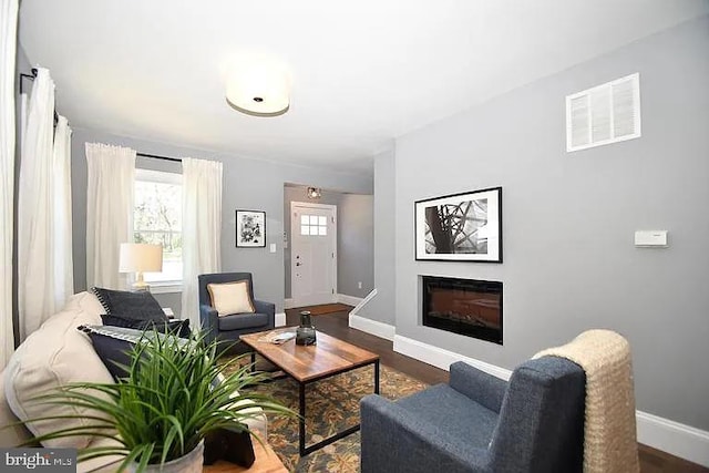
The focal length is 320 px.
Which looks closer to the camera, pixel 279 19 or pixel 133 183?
pixel 279 19

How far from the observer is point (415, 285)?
359cm

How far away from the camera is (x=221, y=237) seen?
14.5 ft

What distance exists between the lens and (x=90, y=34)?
203 centimetres

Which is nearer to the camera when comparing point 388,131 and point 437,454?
point 437,454

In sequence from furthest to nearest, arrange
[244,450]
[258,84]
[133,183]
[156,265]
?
[133,183] > [156,265] > [258,84] > [244,450]

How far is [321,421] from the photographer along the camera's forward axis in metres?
2.24

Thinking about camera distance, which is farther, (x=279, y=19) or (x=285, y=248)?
(x=285, y=248)

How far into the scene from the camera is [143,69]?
2.39 meters

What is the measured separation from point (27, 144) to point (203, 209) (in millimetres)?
2409

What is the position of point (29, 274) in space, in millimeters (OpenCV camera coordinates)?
(-1799, 208, 1747)

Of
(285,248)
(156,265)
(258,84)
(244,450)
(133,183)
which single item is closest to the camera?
(244,450)

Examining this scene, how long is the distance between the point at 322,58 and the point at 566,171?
1981mm

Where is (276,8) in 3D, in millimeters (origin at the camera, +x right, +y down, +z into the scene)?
(-439, -1282, 1774)

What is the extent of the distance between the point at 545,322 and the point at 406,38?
2.32m

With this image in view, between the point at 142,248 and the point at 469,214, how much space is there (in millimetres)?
3191

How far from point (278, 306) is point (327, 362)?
3.00 meters

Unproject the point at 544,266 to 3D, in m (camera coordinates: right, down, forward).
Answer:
(1.50, 0.24, 2.50)

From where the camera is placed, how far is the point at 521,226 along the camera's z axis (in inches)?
104

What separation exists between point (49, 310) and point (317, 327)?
11.2ft

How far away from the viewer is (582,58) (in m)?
2.25

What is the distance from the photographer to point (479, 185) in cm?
298

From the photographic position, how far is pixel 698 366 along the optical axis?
183cm
